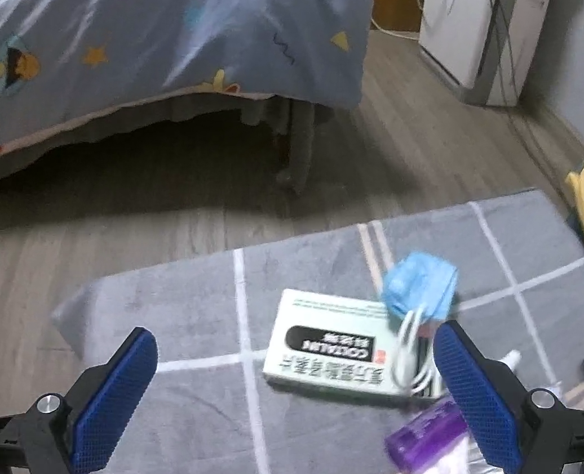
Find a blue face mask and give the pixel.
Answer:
(421, 283)

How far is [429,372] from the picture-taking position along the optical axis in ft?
0.727

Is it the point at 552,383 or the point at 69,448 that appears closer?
the point at 69,448

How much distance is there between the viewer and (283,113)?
23.86 inches

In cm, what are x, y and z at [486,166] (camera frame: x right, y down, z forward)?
(46.8, -16.8, 73.2)

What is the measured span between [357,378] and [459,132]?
2.643ft

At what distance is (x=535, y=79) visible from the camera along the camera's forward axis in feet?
2.765

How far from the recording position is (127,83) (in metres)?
0.491

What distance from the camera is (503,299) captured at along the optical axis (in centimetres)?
27.1

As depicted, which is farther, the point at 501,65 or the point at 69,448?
the point at 501,65

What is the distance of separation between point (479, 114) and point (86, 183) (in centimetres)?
108.5

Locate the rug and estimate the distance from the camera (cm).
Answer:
(184, 452), 20.4 cm

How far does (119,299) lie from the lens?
0.278 m

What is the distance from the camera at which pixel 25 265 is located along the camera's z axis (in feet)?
1.874

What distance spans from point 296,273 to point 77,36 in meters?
0.527

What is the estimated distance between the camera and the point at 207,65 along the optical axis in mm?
469

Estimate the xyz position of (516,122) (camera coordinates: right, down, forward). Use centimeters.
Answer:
(69.2, -35.2, 86.6)

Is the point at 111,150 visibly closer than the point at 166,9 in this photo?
No

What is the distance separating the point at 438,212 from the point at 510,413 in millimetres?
298
